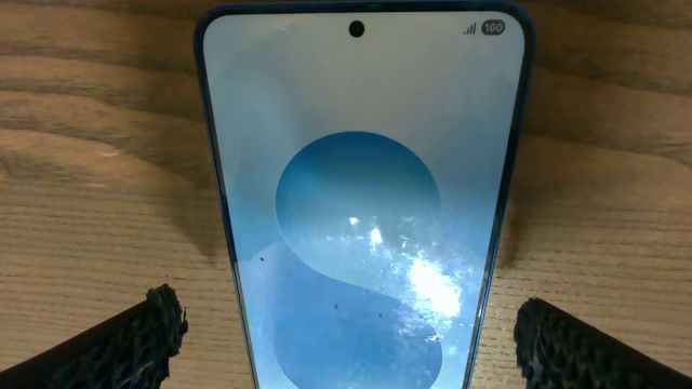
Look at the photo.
lens-to-spot at (7,66) distance: 9.3 cm
the spot at (210,53) depth (from camera): 7.9 cm
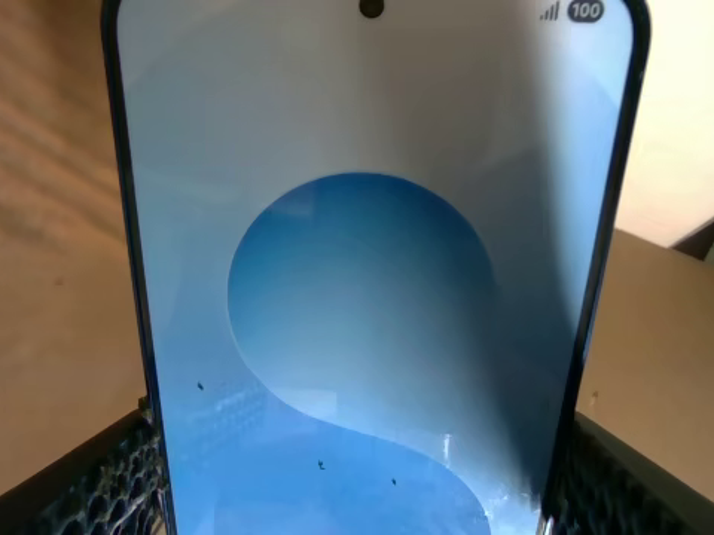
lens-to-spot at (506,67) distance: 6.7 cm
the spot at (601,360) depth (from camera): 84.5 cm
